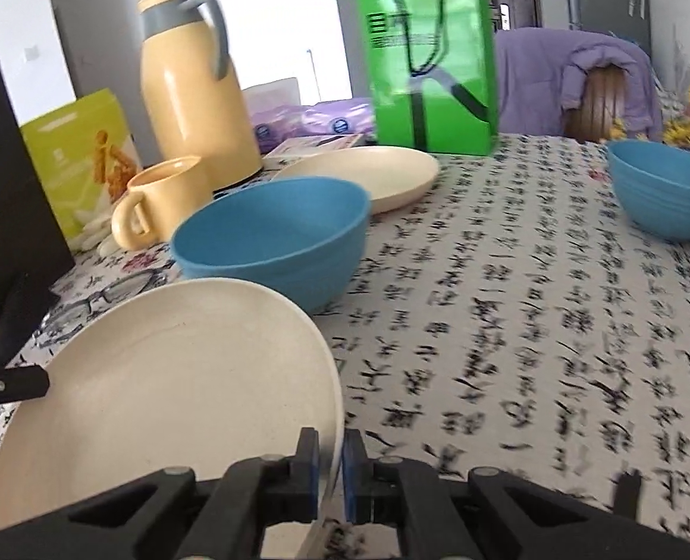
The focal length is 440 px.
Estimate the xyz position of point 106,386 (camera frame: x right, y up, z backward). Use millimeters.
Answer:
(-124, -53, -201)

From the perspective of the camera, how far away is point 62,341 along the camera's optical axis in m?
0.361

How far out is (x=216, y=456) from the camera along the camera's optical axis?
0.171m

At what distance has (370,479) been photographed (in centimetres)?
9.3

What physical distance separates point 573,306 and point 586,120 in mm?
1004

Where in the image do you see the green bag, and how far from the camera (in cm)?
(425, 63), 57.5 cm

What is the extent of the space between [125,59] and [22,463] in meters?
4.208

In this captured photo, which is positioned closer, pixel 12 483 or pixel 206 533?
pixel 206 533

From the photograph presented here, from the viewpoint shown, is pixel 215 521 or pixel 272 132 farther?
pixel 272 132

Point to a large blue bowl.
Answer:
(277, 244)

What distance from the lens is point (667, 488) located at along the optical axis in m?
0.166

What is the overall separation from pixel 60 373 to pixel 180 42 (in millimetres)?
509

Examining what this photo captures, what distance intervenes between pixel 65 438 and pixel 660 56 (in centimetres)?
317.2

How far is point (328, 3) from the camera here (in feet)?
8.271

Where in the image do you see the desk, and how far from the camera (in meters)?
(535, 356), 0.266 meters

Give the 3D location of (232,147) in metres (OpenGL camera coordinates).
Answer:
(-0.160, 0.197, -0.612)

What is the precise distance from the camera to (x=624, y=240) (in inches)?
14.71

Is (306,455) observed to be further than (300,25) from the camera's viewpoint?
No

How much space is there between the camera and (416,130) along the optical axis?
25.08 inches

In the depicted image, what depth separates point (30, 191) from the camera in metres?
0.432
